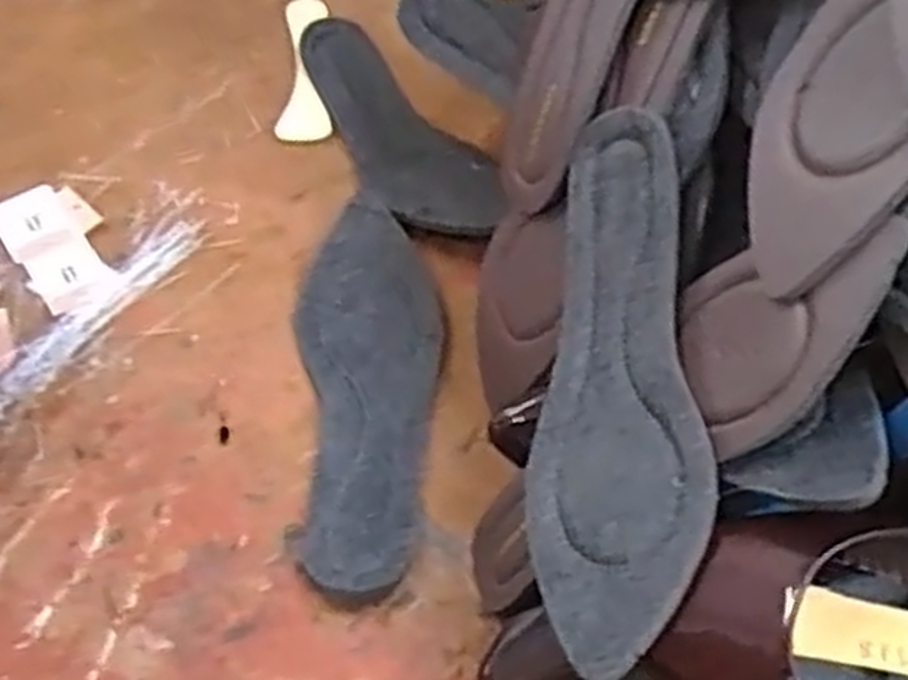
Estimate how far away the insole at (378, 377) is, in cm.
61.1
